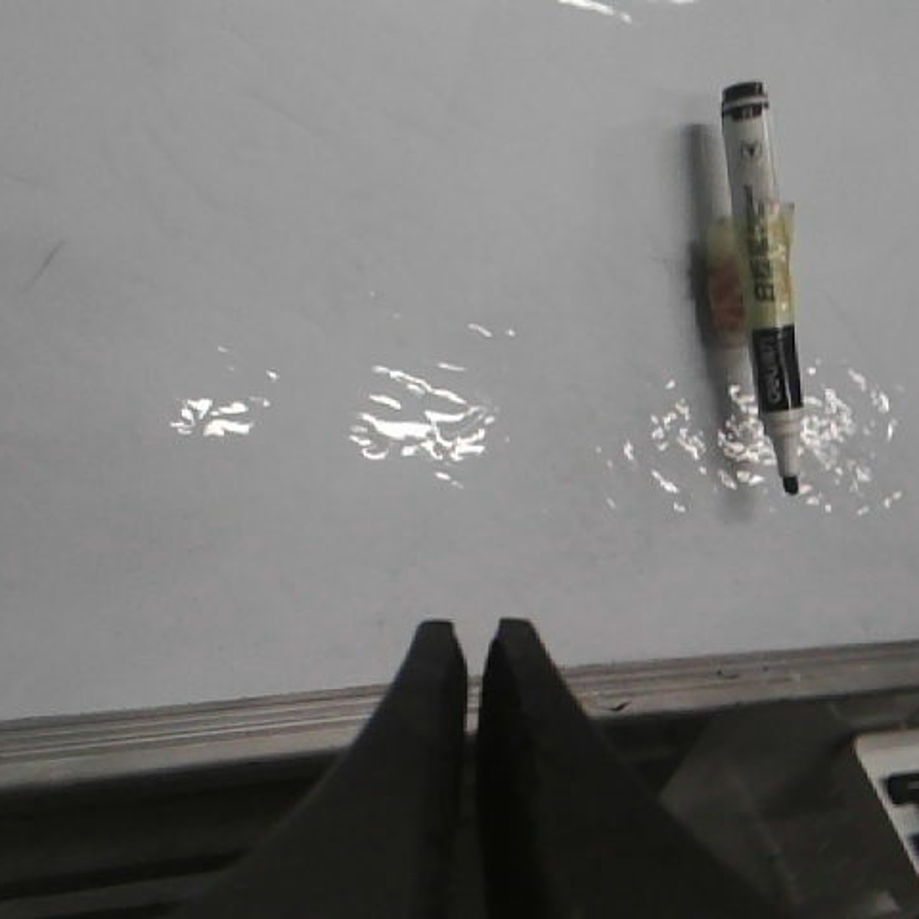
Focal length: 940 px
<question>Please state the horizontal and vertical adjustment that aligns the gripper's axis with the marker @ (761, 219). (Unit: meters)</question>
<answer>Right by 0.093 meters and up by 0.026 meters.</answer>
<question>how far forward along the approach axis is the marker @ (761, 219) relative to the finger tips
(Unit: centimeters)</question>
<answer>20.7 centimeters.</answer>
